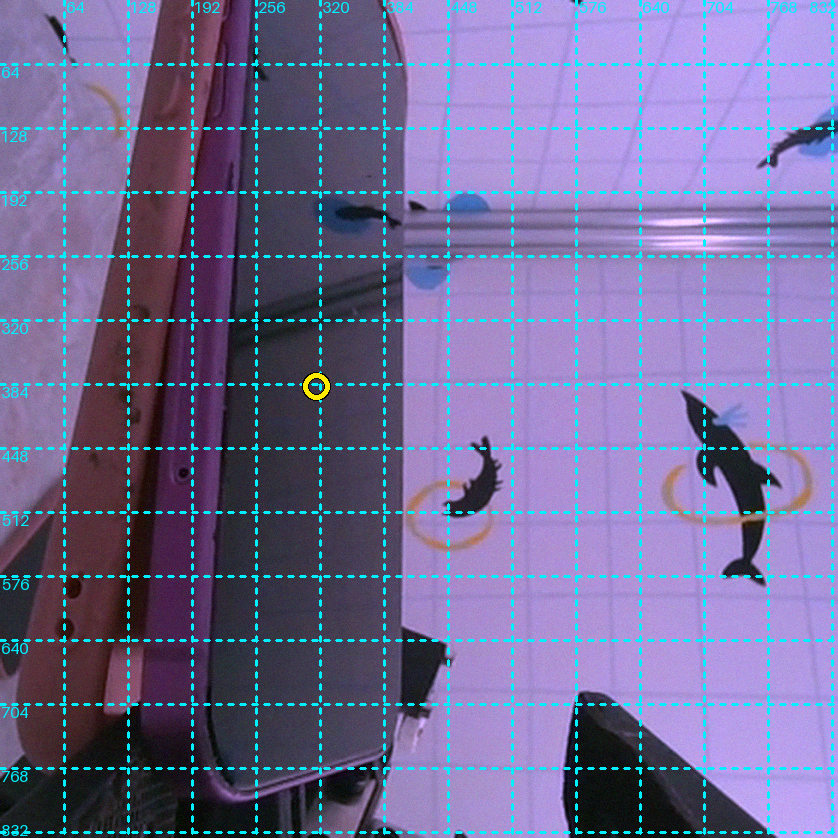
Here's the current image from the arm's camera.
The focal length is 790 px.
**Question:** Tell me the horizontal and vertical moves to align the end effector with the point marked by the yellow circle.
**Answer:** The lateral and vertical move bringing the gripper in line with the point marked by the yellow circle is 0.8 cm left and 3.1 cm up.

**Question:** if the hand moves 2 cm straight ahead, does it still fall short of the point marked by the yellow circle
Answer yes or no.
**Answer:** Yes

